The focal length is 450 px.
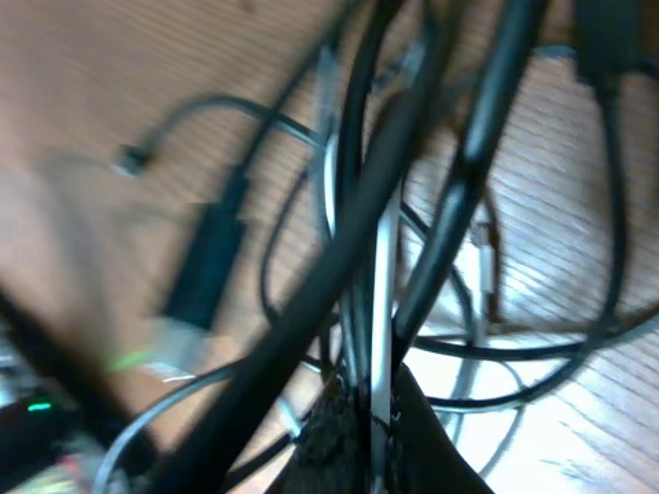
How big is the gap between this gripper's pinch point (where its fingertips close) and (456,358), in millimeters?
93

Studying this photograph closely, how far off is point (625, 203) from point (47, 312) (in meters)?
0.444

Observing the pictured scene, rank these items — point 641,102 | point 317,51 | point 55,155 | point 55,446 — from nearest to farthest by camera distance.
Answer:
point 641,102
point 317,51
point 55,155
point 55,446

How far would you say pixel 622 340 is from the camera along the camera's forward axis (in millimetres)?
138

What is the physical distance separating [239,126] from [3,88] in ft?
0.835

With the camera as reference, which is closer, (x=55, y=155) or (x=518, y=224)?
(x=518, y=224)

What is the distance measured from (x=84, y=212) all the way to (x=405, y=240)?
0.831 ft

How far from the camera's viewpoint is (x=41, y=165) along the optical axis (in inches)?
13.63

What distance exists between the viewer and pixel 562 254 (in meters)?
0.143

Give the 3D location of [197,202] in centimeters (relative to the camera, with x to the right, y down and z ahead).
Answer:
(-7.2, -2.4, 24.9)

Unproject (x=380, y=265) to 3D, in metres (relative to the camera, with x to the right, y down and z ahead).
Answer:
(0.010, 0.003, 0.083)

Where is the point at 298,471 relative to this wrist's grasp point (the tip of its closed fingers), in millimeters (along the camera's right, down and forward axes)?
(-10, -4, -35)

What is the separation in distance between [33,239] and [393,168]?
15.72 inches

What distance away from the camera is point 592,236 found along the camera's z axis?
137 millimetres

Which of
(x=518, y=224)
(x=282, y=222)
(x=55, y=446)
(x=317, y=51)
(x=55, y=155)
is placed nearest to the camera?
(x=518, y=224)

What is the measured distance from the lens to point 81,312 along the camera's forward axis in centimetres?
36.7

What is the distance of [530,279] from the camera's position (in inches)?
5.96

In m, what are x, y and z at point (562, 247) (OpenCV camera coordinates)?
(0.078, 0.000, 0.143)

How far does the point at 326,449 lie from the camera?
0.065 m

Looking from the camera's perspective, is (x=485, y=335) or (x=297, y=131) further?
(x=297, y=131)

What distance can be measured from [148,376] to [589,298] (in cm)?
29.4

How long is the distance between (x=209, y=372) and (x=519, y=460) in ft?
0.601

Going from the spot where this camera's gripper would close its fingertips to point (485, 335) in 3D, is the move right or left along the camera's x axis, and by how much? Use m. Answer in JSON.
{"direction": "right", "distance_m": 0.053}

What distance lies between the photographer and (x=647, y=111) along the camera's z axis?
0.121 meters

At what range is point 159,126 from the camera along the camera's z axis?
25.3cm

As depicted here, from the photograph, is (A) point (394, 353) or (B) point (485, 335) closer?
(A) point (394, 353)

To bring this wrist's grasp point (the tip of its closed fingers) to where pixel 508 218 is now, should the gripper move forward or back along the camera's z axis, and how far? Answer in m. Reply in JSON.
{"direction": "forward", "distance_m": 0.057}
